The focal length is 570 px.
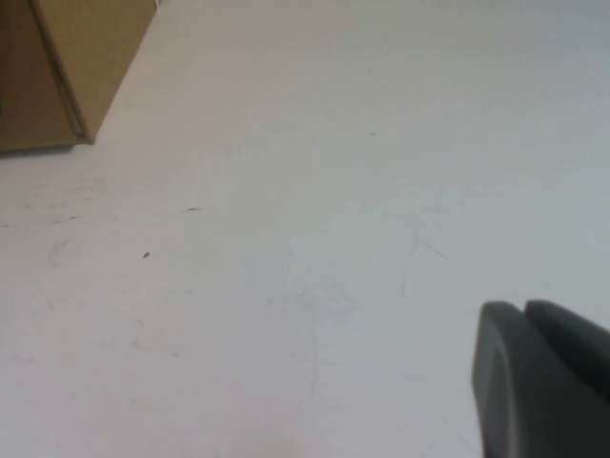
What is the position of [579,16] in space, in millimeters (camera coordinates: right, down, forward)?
(281, -218, 577)

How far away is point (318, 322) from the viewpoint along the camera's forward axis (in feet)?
0.990

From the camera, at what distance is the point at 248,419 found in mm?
262

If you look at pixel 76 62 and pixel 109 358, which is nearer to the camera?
pixel 109 358

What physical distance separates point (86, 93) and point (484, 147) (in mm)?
304

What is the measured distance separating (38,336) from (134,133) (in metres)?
0.209

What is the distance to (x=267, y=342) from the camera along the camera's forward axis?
0.966ft

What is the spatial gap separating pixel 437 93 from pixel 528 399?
1.426 ft

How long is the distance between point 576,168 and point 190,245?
0.258 m

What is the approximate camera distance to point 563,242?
33.3 centimetres

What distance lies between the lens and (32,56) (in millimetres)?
408

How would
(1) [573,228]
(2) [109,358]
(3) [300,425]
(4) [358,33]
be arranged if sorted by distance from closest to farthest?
1. (3) [300,425]
2. (2) [109,358]
3. (1) [573,228]
4. (4) [358,33]

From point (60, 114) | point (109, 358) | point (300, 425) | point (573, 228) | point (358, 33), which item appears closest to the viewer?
point (300, 425)

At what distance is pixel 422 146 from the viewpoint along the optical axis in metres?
0.420

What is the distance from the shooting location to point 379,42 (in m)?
0.568

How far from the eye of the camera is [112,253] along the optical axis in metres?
0.357

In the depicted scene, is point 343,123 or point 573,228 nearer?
point 573,228

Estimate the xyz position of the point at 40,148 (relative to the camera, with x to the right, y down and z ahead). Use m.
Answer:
(-0.205, -0.070, 0.463)

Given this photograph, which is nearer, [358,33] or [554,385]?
[554,385]

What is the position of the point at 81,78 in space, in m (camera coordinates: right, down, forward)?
(-0.165, -0.120, 0.445)

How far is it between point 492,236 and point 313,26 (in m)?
0.364

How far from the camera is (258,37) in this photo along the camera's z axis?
1.970 feet

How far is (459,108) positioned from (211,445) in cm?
32.6
